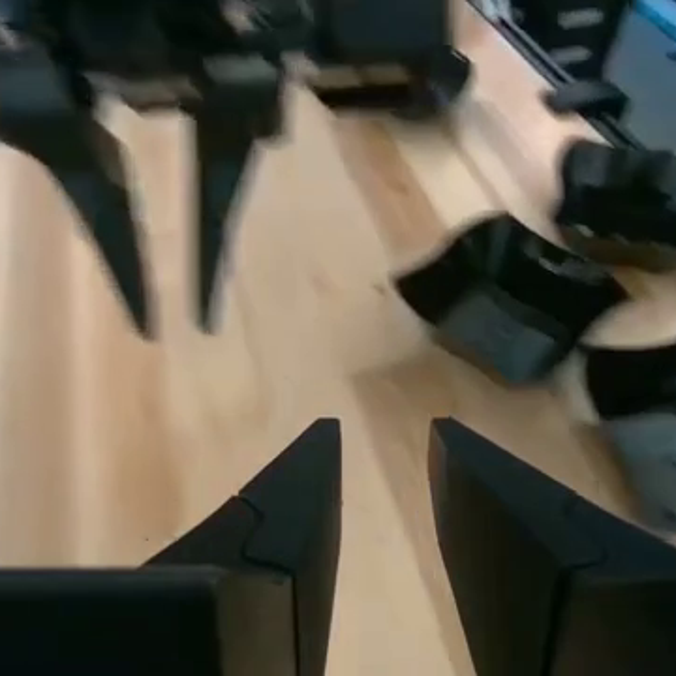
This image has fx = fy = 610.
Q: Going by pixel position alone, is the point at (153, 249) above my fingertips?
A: yes
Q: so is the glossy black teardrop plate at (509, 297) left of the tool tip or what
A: no
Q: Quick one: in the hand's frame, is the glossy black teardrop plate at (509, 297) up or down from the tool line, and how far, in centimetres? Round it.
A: down by 3
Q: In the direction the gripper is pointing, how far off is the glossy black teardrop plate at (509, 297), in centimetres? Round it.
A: 22
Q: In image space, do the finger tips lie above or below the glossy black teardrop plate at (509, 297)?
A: below
